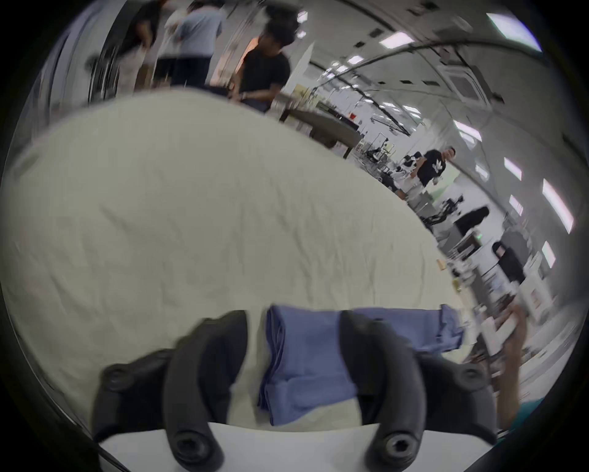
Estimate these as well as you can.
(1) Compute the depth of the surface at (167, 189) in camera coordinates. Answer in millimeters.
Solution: 203 mm.
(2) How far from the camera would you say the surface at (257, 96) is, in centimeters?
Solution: 104.2 cm.
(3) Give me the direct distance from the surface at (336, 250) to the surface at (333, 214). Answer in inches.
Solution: 4.5 in.
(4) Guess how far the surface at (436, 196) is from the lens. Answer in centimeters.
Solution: 399.5 cm.
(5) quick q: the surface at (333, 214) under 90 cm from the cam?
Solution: Yes.
